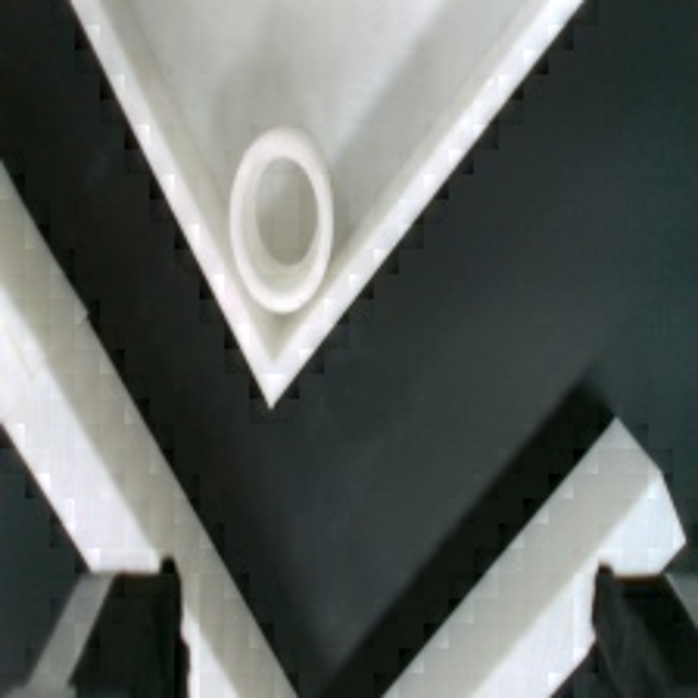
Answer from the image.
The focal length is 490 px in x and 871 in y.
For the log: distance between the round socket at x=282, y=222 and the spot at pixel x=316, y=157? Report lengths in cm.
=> 2.8cm.
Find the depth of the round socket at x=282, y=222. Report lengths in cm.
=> 18.5cm.
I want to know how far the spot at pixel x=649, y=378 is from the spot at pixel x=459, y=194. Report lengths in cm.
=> 9.1cm.
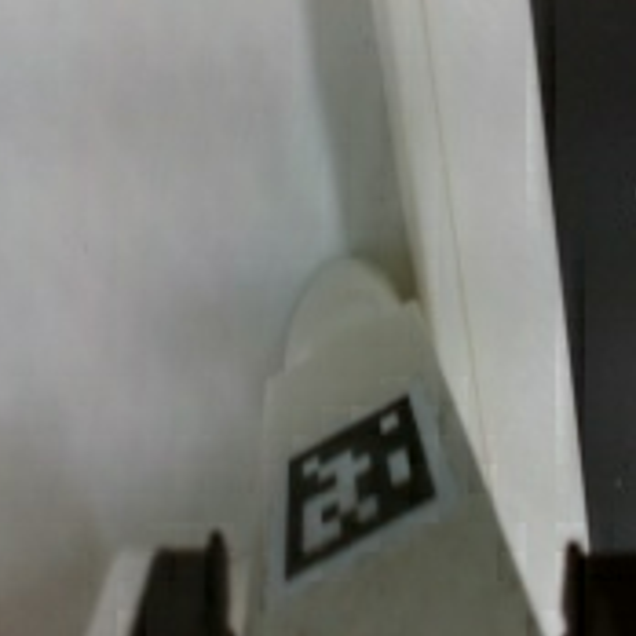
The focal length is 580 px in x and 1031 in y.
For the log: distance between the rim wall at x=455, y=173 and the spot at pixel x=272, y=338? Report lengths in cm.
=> 5.4cm.
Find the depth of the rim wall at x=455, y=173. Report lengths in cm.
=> 11.5cm.
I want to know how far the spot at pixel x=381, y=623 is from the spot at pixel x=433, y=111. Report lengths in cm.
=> 6.4cm.
